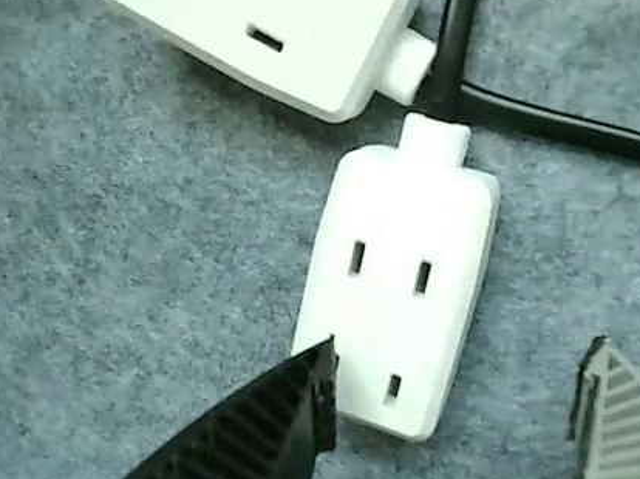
1. Estimate the camera's range to point [422, 264]. Give it in cm. Leave out the unit.
12.9
2. How far off is the white rectangular plastic outlet socket located at [404, 280] from whoever took this picture in cm? Leave out the unit.
13.0
3. Estimate the camera's range to point [602, 207]. Give it in cm. Leave out the unit.
12.4
4. Which is nearer in depth, point [609, 141] or point [82, 455]?
point [609, 141]
5. I want to know how far point [544, 223] is from the camera. Give it in cm. Leave out the unit.
12.7
